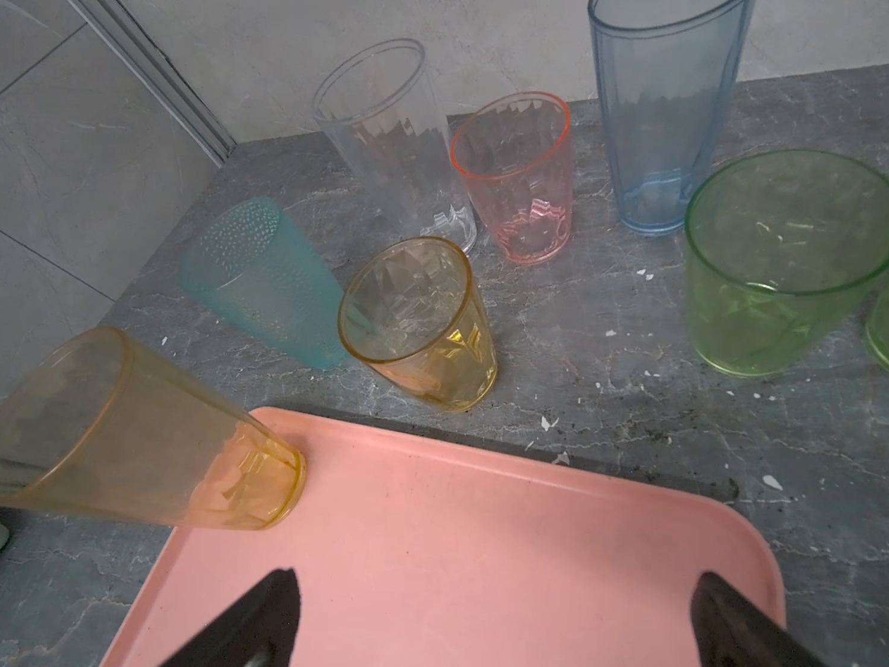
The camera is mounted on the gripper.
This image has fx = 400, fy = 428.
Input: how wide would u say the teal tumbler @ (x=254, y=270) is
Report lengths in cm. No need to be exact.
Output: 7 centimetres.
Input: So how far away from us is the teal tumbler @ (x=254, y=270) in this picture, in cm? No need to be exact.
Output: 25 centimetres.
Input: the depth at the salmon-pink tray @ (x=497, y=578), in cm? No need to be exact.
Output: 23 centimetres.
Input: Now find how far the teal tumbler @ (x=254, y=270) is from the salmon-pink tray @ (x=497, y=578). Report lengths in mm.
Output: 226 millimetres.
